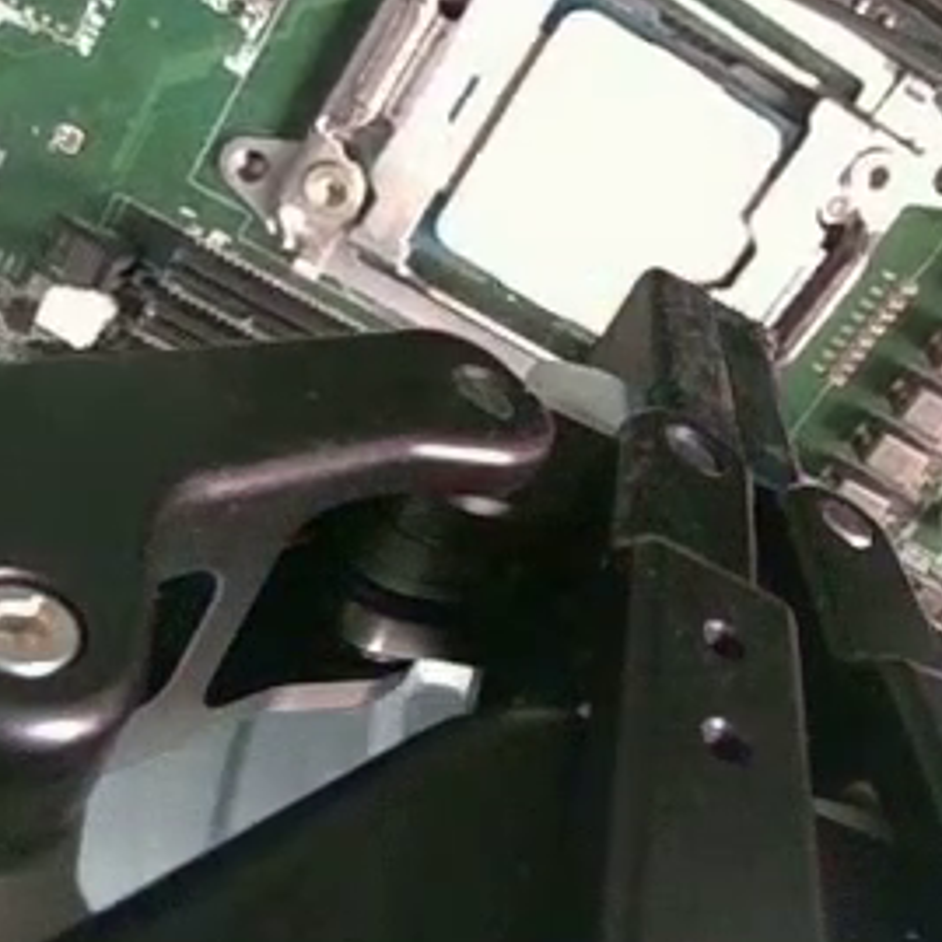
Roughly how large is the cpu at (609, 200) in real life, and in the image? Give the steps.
Actual size ≈ 4.4 cm
Edge pixels: (543, 306), (694, 66)
Size in pixels = √((694 − 543)² + (306 − 66)²) = 284 px
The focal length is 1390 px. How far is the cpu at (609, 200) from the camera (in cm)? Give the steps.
Depth = focal length × actual size / size in pixels = 1390 × 4.4 / 284 = 21.5 cm
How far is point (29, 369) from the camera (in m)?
0.087
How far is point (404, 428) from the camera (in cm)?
10.1
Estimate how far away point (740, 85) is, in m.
0.209
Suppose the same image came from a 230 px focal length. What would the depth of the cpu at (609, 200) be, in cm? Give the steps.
Depth = focal length × actual size / size in pixels = 230 × 4.4 / 284 = 3.6 cm
